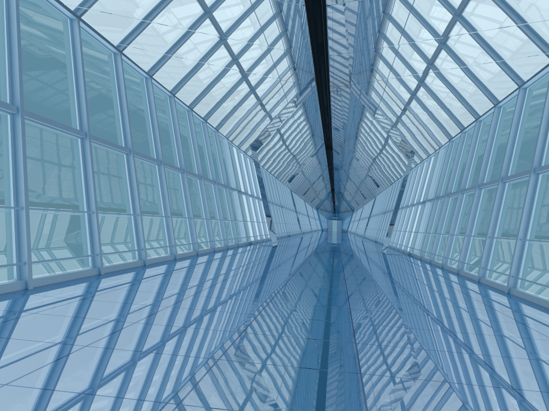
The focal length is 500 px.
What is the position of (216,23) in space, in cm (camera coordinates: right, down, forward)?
(-90, -274, 726)

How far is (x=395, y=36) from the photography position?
7164 mm

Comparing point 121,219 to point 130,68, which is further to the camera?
point 130,68

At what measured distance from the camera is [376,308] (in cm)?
699

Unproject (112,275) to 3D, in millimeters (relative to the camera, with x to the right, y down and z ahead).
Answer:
(-2613, 1051, 8688)

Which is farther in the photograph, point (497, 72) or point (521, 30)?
point (497, 72)

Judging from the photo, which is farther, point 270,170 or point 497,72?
point 270,170

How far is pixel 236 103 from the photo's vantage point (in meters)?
13.5

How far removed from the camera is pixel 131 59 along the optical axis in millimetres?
11393

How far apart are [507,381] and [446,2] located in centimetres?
438

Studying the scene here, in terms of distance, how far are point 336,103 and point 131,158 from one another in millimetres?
4614

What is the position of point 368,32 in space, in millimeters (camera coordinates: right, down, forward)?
(1375, -2441, 6839)

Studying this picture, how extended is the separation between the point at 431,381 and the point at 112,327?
2691 millimetres

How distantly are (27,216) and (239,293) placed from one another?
9.83 ft

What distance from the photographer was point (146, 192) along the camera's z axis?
2999 centimetres

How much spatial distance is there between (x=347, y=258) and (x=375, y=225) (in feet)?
80.9

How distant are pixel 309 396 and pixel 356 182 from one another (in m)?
31.2

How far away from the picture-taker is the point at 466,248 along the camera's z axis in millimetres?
13801

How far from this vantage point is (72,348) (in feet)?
13.4

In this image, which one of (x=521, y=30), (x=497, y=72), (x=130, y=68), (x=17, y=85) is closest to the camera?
(x=17, y=85)

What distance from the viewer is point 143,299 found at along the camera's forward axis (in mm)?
6519

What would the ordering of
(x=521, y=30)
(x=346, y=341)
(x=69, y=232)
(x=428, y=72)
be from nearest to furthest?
(x=346, y=341) → (x=521, y=30) → (x=428, y=72) → (x=69, y=232)

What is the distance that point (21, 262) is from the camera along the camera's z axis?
672cm
